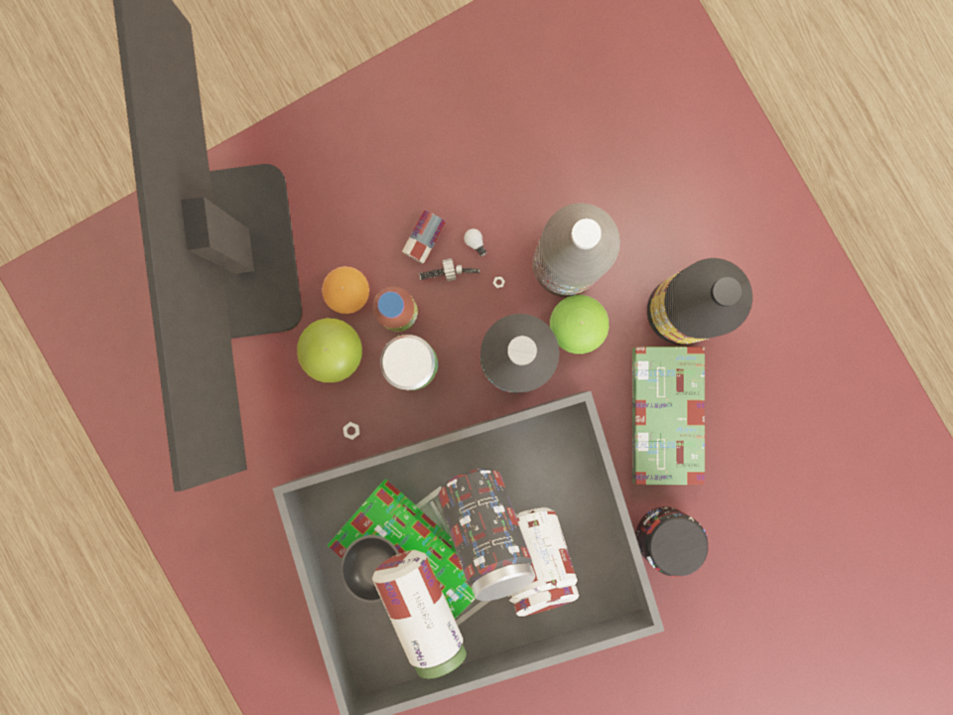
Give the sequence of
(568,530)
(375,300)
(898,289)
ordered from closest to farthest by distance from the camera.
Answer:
(375,300) → (568,530) → (898,289)

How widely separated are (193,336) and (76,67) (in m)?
1.317

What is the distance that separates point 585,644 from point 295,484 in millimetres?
399

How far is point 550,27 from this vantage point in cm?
165.9

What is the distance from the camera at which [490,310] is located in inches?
64.91

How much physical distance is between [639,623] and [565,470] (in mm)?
217

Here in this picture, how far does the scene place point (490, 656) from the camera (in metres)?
1.623

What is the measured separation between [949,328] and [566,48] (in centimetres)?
116.6

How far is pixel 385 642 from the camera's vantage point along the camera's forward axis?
1634 millimetres

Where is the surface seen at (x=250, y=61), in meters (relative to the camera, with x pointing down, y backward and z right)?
(-0.574, -2.455, -0.438)

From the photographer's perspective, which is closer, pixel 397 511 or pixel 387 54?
pixel 397 511

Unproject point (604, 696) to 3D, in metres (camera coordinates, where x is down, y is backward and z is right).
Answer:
(0.437, -1.634, 0.165)

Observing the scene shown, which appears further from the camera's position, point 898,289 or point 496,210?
point 898,289

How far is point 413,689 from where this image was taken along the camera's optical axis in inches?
61.80

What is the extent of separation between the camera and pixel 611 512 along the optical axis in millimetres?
1638

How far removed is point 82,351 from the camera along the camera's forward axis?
5.406 ft

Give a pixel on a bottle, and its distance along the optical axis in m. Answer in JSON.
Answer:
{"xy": [519, 353], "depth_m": 1.336}

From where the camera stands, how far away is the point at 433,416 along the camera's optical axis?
5.396 feet
